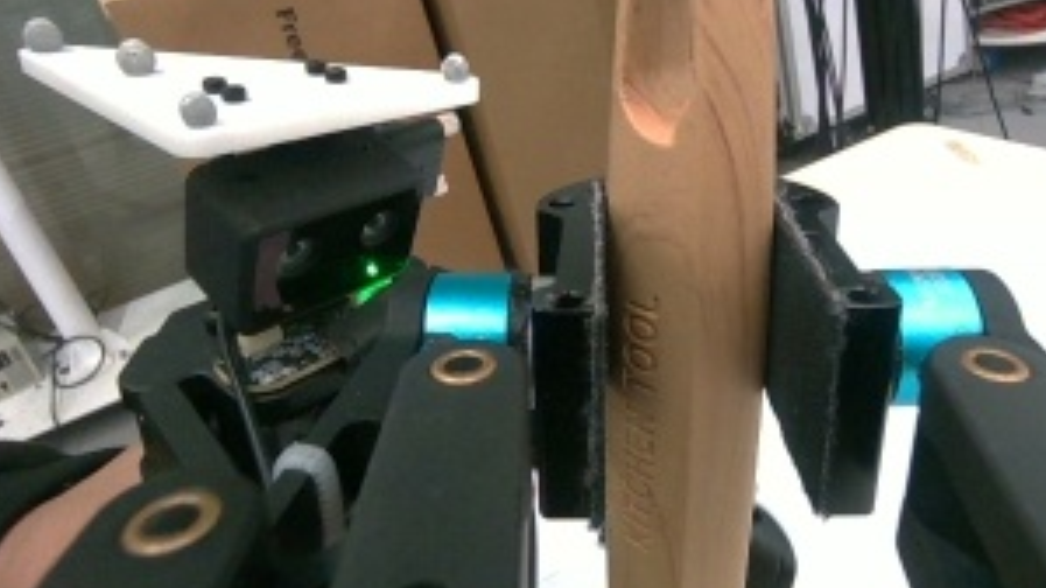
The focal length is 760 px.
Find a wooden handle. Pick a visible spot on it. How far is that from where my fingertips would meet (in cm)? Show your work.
Where the fingertips would meet: pixel (662, 260), depth ≈ 11.2 cm
Wooden handle: pixel (690, 148), depth ≈ 8.5 cm
Ahead = object depth - fingertip depth = 8.5 - 11.2 = -2.7 cm
Right of the fingertips ≈ 0.1 cm
Down from the fingertips ≈ -1.4 cm
Distance = √(ahead² + right² + down²) = √((-2.7)² + 0.1² + (-1.4)²) = 3.0 cm
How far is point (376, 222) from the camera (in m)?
0.156
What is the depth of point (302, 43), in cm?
170.1
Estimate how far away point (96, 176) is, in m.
2.178
